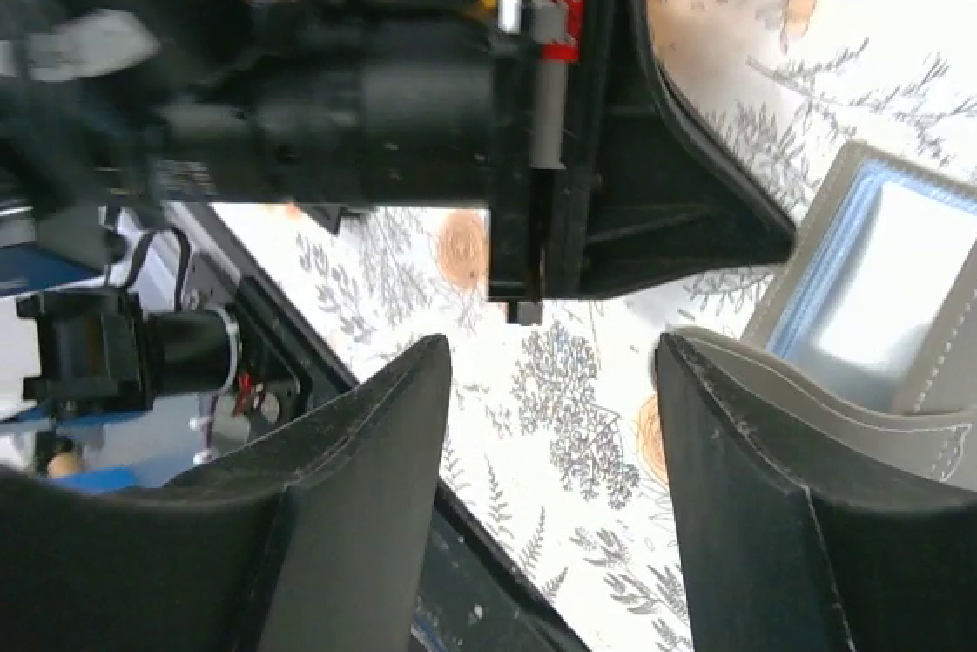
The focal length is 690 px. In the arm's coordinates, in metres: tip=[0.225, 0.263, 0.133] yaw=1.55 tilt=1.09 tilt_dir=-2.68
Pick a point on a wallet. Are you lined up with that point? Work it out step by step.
Wallet: pixel (876, 297)
Spot straight below the gripper: (766, 330)
Gap right in the picture ≈ 0.034 m
Gap up in the picture ≈ 0.012 m
Picture right, in the arm's axes = (cos(yaw), sin(yaw)) = (cos(1.55), sin(1.55)) = (0.021, 1.000)
Picture up, in the arm's axes = (-sin(yaw), cos(yaw)) = (-1.000, 0.021)
Move = gap right × picture right + gap up × picture up = 0.034 × (0.021, 1.000) + 0.012 × (-1.000, 0.021) = (-0.011, 0.034) m
Target = tip + move = (0.225, 0.263) + (-0.011, 0.034) = (0.214, 0.297) m
Distance to move = √((-0.011)² + 0.034²) = 0.036 m
Lined up (within 0.02 m)? 0.036 ≥ 0.02, so no
